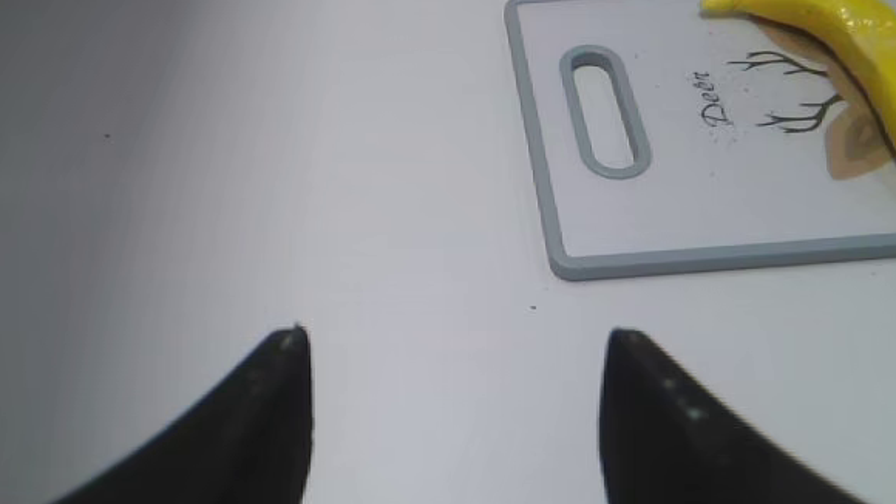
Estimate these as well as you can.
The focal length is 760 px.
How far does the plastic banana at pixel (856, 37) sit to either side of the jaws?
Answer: 23.9 cm right
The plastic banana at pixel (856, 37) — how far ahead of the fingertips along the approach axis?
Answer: approx. 35.1 cm
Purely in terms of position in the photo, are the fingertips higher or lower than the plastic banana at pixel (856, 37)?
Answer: lower
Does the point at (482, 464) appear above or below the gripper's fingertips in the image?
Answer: below
